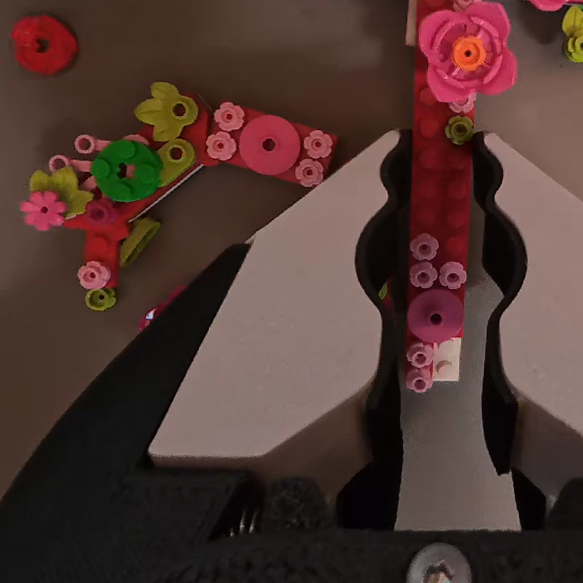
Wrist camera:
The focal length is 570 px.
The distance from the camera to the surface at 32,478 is 7.7 cm.
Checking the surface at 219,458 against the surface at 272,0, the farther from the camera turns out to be the surface at 272,0.
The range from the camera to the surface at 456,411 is 17.7 cm.
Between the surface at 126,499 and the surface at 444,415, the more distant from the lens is the surface at 444,415.
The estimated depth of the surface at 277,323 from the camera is 8.7 cm.
